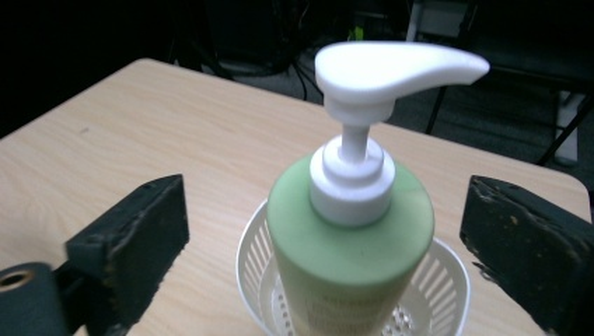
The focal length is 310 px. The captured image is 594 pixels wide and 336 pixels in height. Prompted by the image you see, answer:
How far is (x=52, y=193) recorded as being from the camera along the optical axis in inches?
16.16

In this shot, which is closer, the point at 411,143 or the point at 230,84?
the point at 411,143

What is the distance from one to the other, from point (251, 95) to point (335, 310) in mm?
459

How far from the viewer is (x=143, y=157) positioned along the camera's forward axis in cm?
44.9

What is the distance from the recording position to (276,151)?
439mm

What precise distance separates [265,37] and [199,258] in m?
1.52

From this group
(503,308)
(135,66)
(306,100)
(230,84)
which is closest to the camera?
(503,308)

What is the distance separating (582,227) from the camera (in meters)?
0.06

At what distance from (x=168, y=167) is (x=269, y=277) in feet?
0.84

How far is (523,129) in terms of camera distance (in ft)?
4.36

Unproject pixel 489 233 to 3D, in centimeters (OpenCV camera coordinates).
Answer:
(5.2, 1.8, 8.1)

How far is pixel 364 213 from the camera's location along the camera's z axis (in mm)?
118

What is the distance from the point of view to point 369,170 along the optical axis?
110 mm

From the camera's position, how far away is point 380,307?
136 mm

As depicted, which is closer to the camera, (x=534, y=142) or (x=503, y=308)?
(x=503, y=308)

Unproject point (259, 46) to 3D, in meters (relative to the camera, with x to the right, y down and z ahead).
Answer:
(-0.202, -0.667, 1.678)

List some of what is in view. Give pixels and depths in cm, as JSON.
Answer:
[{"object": "bottle", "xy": [350, 245], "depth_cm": 12.3}]

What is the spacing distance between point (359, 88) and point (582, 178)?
147.7 centimetres
